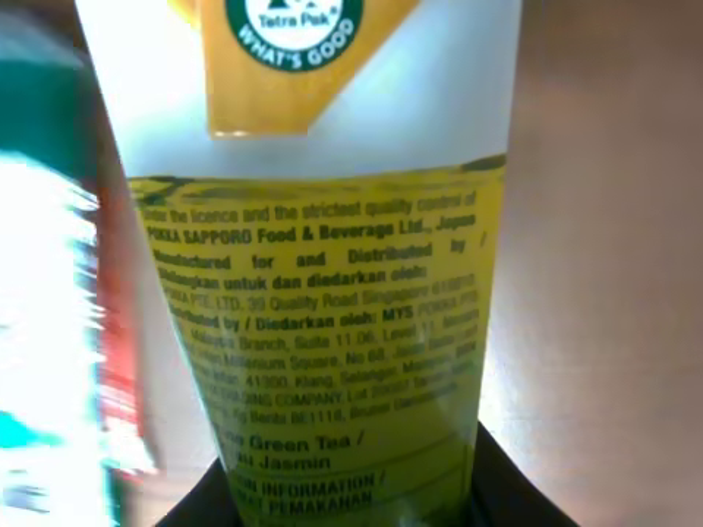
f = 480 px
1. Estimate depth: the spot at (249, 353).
2.1 inches.
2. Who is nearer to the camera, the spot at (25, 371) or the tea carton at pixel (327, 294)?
The tea carton at pixel (327, 294), by the look of it.
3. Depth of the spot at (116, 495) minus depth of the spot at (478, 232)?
7.2 inches.
